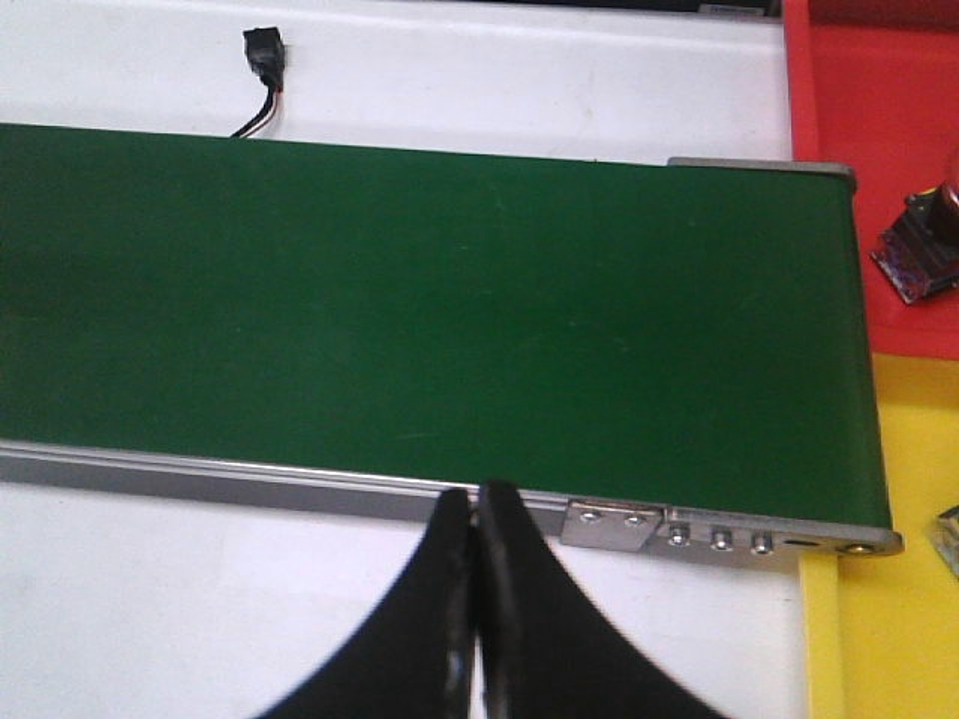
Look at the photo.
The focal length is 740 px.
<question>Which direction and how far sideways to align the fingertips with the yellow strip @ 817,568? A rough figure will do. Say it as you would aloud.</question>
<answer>right by thirteen centimetres</answer>
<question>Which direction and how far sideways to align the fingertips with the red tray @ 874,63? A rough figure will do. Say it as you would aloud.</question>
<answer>right by twenty-two centimetres</answer>
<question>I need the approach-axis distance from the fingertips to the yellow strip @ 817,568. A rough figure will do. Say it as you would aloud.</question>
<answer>fourteen centimetres</answer>
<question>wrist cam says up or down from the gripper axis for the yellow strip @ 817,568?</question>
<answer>down</answer>
